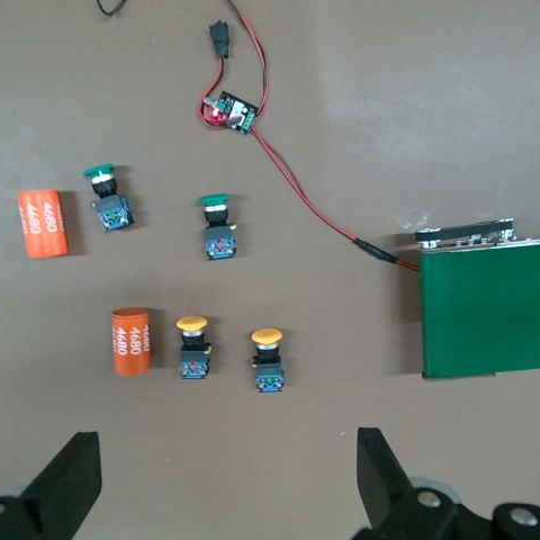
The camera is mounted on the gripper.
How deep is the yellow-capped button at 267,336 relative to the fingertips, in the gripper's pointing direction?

Roughly 0.388 m.

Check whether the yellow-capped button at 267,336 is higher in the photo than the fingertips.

Yes.

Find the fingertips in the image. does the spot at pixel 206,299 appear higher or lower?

Higher.

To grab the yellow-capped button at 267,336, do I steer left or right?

Right.

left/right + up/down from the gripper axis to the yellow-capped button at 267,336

0.020 m to the right, then 0.051 m down.

